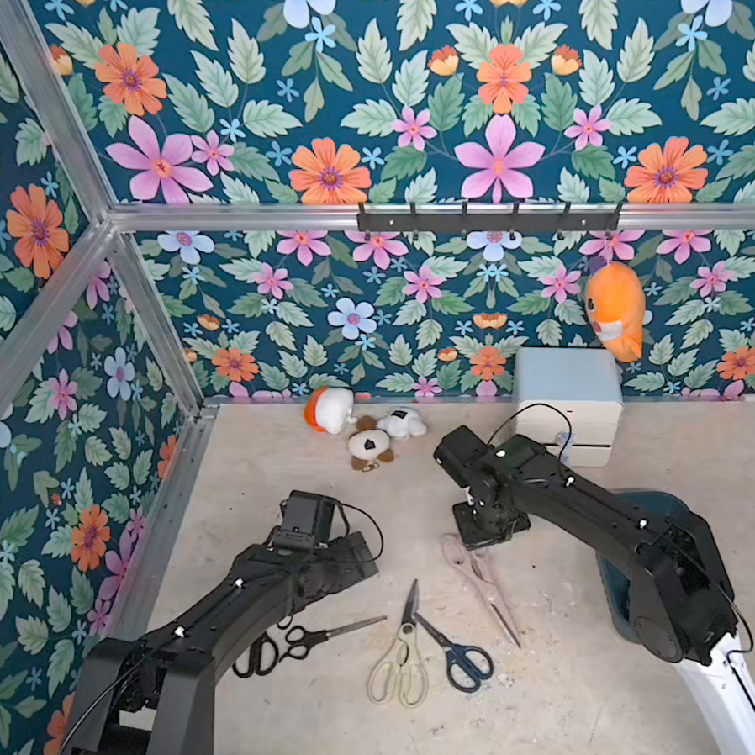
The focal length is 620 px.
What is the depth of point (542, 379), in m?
1.04
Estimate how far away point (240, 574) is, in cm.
61.9
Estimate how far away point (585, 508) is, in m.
0.65
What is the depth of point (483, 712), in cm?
85.7
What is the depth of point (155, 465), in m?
1.15
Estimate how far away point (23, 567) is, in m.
0.81
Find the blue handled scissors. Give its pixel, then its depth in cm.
(467, 666), 89.3 cm
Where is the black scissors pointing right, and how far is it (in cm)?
(298, 640), 91.4 cm
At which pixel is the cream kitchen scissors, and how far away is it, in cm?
(402, 676), 87.8 cm
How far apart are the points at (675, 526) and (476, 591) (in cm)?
40.7
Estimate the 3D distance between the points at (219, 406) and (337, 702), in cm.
64.7
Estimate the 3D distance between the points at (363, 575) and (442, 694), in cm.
20.7
